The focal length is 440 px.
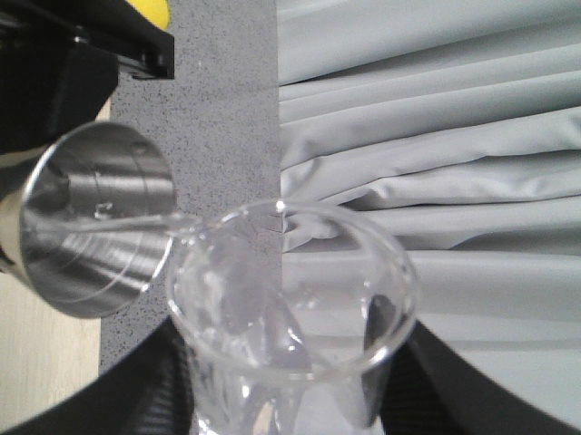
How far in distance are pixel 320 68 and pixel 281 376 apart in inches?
22.53

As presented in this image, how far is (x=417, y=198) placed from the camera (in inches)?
20.48

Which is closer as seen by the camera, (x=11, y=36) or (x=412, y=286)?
(x=11, y=36)

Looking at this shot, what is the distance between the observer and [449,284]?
0.519 metres

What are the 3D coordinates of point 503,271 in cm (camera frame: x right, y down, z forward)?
(23.2, 7.0, 49.6)

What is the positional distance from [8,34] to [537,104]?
1.659 feet

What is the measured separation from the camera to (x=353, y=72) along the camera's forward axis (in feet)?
1.983

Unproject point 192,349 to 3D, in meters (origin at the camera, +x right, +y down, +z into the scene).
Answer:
(-0.022, 0.030, 0.095)

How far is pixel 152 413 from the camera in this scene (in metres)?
0.072

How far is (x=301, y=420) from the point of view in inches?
3.97

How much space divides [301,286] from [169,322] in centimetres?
6.3

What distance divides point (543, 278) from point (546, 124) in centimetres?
16.7

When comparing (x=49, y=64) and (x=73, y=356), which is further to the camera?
(x=73, y=356)

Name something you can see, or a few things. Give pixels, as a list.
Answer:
- clear glass beaker (290, 300)

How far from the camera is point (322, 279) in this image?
162mm

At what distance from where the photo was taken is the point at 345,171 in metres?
0.565

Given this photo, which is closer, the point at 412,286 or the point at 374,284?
the point at 374,284

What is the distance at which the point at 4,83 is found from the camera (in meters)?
0.135
